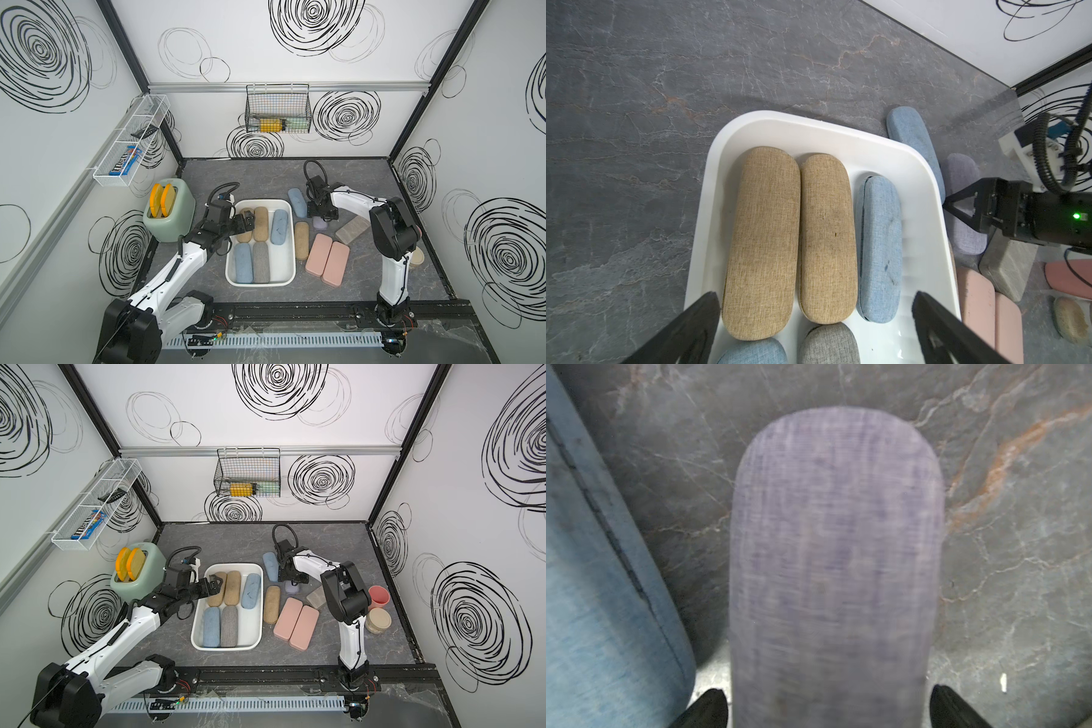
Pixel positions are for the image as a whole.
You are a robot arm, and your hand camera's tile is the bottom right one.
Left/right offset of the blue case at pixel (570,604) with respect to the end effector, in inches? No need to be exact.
From here, 3 in to the left.
